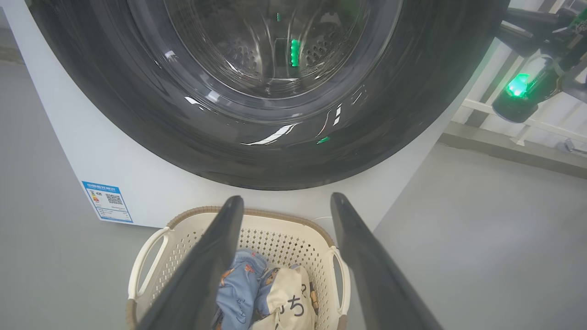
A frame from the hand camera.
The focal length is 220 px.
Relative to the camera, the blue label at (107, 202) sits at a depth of 43.1 cm.
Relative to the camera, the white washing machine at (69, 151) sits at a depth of 35.4 cm.
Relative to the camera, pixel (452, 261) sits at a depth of 62.8 cm.
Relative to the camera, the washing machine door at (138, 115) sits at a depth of 28.7 cm.
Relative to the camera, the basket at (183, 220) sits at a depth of 38.9 cm.
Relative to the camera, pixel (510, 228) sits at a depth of 80.8 cm.
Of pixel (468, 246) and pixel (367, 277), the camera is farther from pixel (468, 246).
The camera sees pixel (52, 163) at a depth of 57.7 cm.
